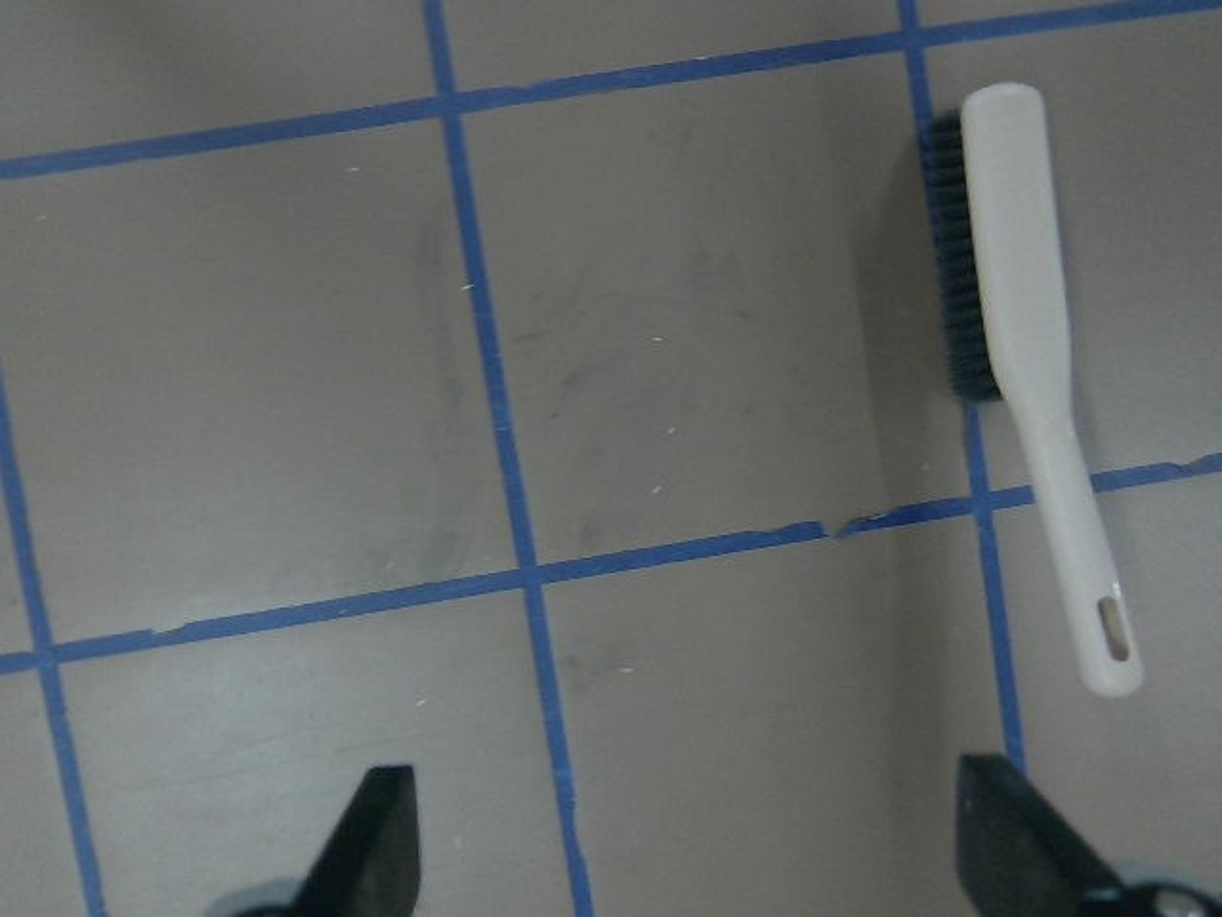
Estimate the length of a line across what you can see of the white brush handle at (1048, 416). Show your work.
Real span: about 27.4 cm
Edge pixels: (990, 86), (1097, 692)
Apparent span = sqrt((1097 - 990)^2 + (692 - 86)^2) = 615 px
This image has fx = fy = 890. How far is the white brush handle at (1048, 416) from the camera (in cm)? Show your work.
Depth = focal length * real span / apparent span = 890 * 27.4 / 615 = 39.7 cm
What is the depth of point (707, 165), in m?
0.444
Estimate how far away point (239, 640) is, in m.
0.444
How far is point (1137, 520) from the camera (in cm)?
46.6
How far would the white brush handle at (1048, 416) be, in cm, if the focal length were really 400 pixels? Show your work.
Depth = focal length * real span / apparent span = 400 * 27.4 / 615 = 17.8 cm
